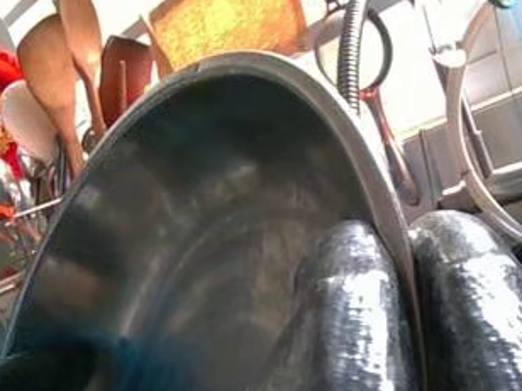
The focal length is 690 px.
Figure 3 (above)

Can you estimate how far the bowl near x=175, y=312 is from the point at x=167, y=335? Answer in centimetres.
0.9

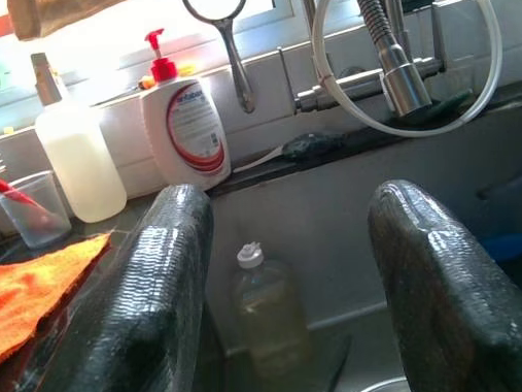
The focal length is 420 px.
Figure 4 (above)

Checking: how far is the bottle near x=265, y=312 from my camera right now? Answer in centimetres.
47.5

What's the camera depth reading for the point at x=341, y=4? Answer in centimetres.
51.2

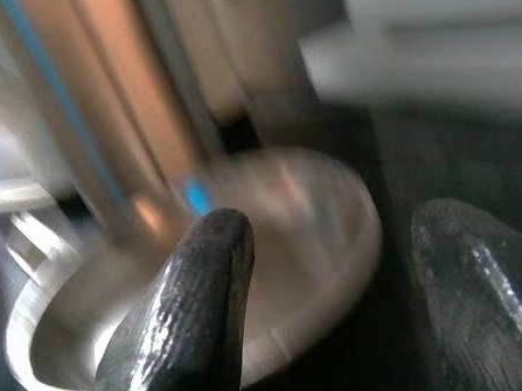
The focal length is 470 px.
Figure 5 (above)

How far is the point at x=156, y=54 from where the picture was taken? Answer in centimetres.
30.1

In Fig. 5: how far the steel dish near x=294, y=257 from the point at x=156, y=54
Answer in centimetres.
16.4

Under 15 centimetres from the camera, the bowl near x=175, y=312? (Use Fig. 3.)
no

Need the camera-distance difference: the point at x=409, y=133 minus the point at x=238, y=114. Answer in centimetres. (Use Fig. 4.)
-6.9

